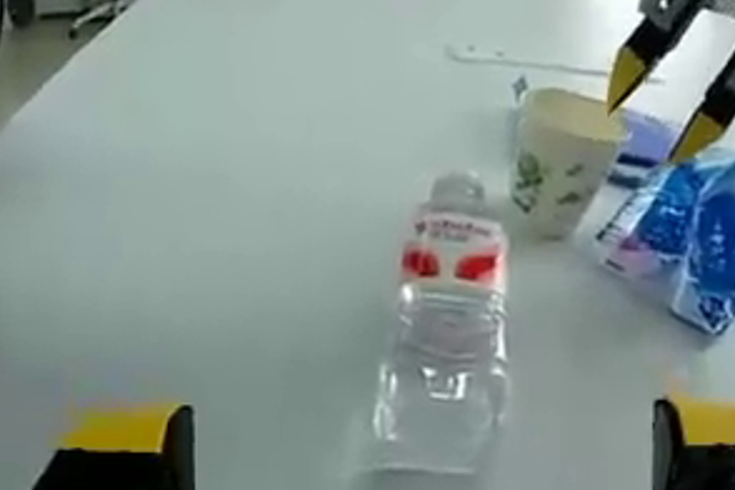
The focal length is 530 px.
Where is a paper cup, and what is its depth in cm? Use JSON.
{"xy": [571, 138], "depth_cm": 29.7}
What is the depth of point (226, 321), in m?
0.251
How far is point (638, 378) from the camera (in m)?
0.249
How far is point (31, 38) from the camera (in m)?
2.440
